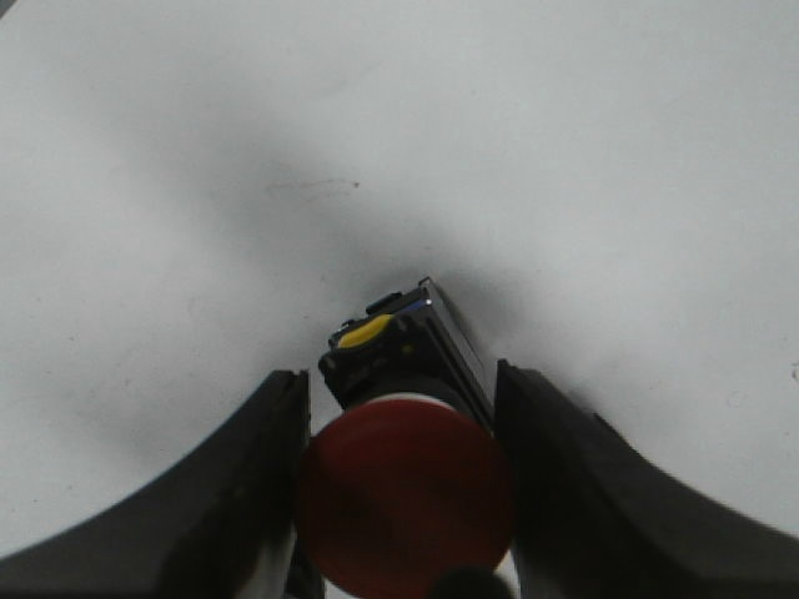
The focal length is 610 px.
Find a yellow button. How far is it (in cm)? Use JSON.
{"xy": [367, 331], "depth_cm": 13.8}
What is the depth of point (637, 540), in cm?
6.0
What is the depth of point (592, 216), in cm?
17.8
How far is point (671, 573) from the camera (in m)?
0.053
